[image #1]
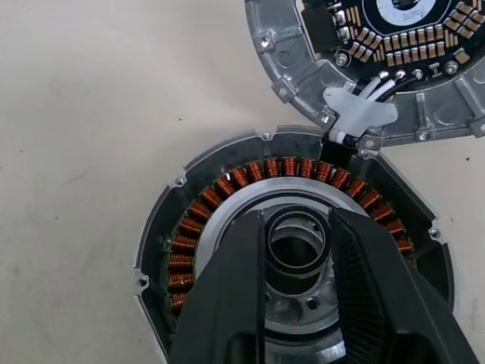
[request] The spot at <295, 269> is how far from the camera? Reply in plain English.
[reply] The spot at <295, 269> appears at a camera distance of 10.5 centimetres.
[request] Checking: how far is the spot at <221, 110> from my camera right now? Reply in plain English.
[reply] The camera depth at the spot at <221, 110> is 16.4 centimetres.
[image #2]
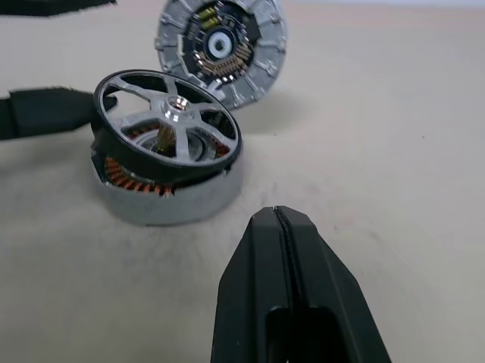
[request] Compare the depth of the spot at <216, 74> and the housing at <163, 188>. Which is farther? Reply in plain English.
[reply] Of the spot at <216, 74> and the housing at <163, 188>, the camera is farther from the spot at <216, 74>.
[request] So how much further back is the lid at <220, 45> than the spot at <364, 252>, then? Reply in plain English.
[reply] Measured from the camera, the lid at <220, 45> sits behind the spot at <364, 252> by 4.2 centimetres.
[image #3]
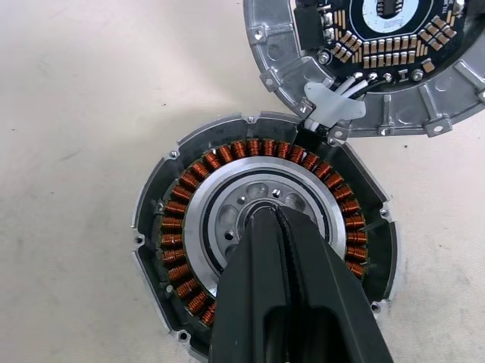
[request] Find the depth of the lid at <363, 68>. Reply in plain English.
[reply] The camera sees the lid at <363, 68> at a depth of 10.4 centimetres.
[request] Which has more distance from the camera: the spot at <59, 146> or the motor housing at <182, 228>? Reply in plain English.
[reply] Of the motor housing at <182, 228> and the spot at <59, 146>, the one farther from the camera is the spot at <59, 146>.
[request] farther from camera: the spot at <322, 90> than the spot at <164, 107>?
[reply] No.
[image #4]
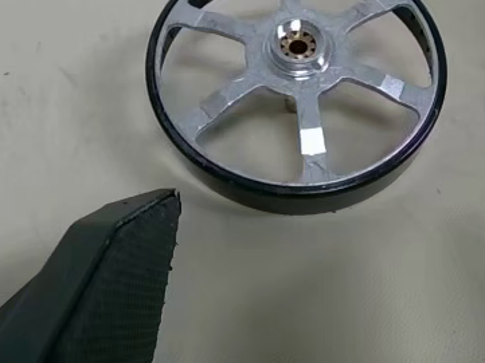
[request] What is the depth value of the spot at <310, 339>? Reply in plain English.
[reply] The estimated depth of the spot at <310, 339> from the camera is 12.2 centimetres.
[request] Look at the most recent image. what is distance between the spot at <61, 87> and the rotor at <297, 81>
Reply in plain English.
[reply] The Euclidean distance from the spot at <61, 87> to the rotor at <297, 81> measures 8.0 centimetres.
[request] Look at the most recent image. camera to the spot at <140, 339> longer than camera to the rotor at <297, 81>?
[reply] No.
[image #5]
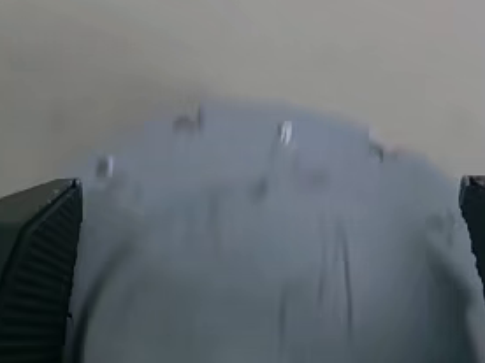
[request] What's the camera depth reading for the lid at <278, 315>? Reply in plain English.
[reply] In this image, the depth of the lid at <278, 315> is roughly 8.7 centimetres.
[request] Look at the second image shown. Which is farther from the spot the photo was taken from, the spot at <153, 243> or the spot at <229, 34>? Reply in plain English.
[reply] In terms of distance to the camera, between the spot at <153, 243> and the spot at <229, 34> the larger belongs to the spot at <229, 34>.
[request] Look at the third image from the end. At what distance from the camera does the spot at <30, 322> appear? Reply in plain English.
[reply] Looking through the camera, the spot at <30, 322> is about 11.2 centimetres away.
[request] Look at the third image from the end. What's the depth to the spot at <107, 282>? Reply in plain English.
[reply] The spot at <107, 282> lies at roughly 11.9 centimetres from the camera.
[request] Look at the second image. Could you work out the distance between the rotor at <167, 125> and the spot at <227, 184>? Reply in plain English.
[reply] The direct distance between the rotor at <167, 125> and the spot at <227, 184> works out to 4.7 centimetres.
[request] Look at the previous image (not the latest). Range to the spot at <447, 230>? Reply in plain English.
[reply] The z-distance from the camera to the spot at <447, 230> is 13.6 centimetres.
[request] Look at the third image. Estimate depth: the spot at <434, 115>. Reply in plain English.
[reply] Seen from the camera, the spot at <434, 115> lies at a depth of 10.1 centimetres.
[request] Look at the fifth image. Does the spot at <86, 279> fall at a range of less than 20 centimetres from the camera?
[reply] Yes.
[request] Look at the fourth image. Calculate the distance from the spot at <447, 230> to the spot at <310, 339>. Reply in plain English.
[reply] Measured point to point, the spot at <447, 230> and the spot at <310, 339> are 4.7 centimetres apart.
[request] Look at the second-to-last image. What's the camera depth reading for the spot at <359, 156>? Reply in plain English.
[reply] Measured from the camera, the spot at <359, 156> is 15.3 centimetres away.
